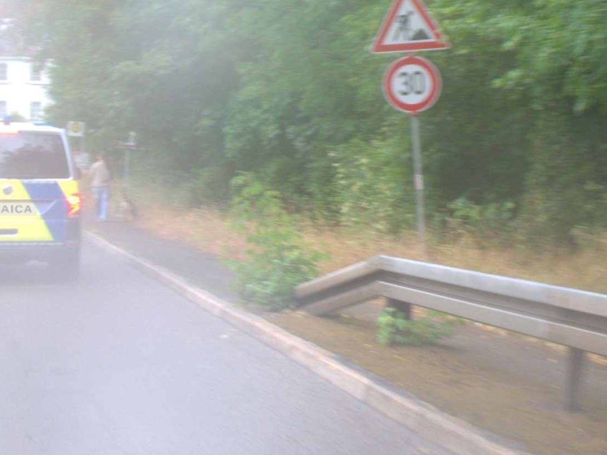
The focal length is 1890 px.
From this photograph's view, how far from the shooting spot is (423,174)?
22083mm

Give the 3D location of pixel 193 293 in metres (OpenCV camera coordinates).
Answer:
(-1.24, 0.75, 21.40)

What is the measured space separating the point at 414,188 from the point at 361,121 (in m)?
5.01

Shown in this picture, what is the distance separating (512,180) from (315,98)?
35.5 ft

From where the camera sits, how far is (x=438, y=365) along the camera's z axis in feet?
42.1

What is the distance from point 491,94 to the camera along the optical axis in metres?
22.2

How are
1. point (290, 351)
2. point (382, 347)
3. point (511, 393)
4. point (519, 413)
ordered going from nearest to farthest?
point (519, 413)
point (511, 393)
point (382, 347)
point (290, 351)

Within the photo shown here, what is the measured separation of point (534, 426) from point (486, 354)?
13.0 feet

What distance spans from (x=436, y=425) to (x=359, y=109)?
60.6 ft

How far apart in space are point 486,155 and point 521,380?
1001cm

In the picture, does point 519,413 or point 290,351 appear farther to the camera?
point 290,351

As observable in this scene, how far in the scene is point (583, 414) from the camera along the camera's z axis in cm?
1024

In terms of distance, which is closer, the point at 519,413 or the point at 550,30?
the point at 519,413

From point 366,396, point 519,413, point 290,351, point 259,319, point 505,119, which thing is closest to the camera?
point 519,413

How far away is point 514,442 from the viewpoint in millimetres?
9526

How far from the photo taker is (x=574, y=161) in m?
20.7

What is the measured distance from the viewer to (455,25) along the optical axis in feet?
71.5

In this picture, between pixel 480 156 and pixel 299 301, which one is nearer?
pixel 299 301

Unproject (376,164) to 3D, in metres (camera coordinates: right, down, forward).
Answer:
(0.95, -0.82, 24.70)

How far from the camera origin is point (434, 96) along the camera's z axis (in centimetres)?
2016

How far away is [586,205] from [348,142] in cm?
894

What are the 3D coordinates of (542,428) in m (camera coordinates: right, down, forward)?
(1.24, 1.03, 9.84)

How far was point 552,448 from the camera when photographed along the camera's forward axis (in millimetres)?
9181
